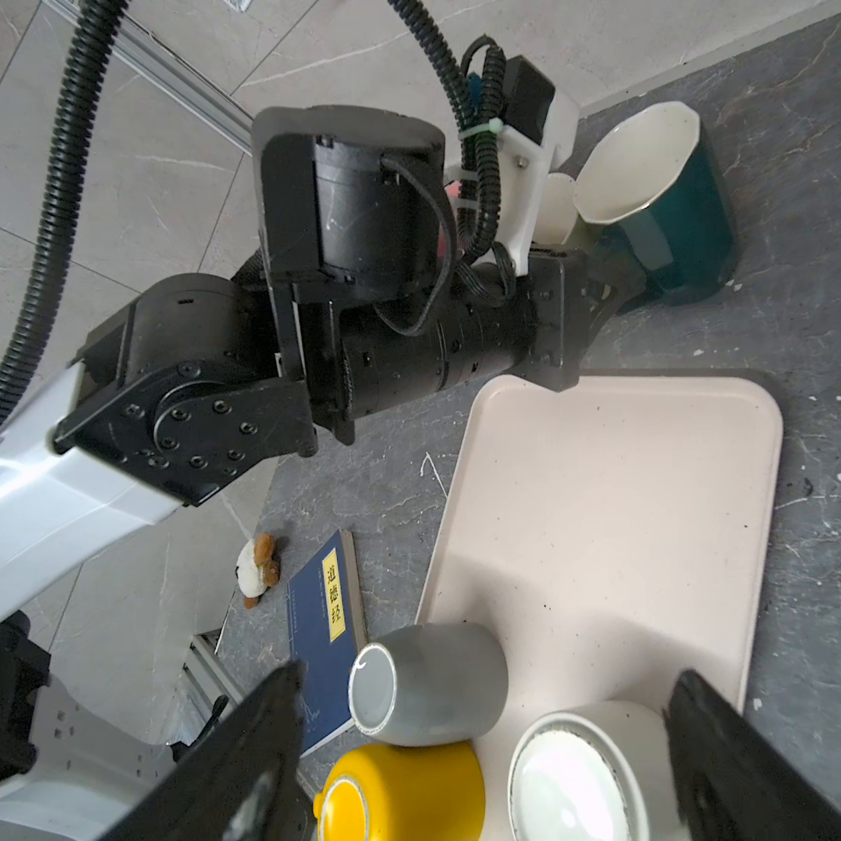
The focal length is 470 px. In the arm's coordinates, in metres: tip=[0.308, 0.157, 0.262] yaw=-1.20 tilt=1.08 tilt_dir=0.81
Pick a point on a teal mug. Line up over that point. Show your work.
Teal mug: at (687, 219)
Going straight down, the gripper lands at: (761, 680)
Error right in the image ~ 0.030 m, after correcting for the viewing angle (in raw pixels, the point is left of the landing spot)
Error up in the image ~ 0.243 m
Image right, in the arm's axes = (cos(yaw), sin(yaw)) = (cos(-1.20), sin(-1.20)) = (0.362, -0.932)
Image up, in the arm's axes = (-sin(yaw), cos(yaw)) = (0.932, 0.362)
Move = error right * image right + error up * image up = 0.030 * (0.362, -0.932) + 0.243 * (0.932, 0.362) = (0.237, 0.060) m
Target = tip + move = (0.308, 0.157) + (0.237, 0.060) = (0.545, 0.217) m
Length of the move = sqrt(0.237**2 + 0.060**2) = 0.244 m
Lined up before the move (within 0.02 m)? 0.244 >= 0.02, so no
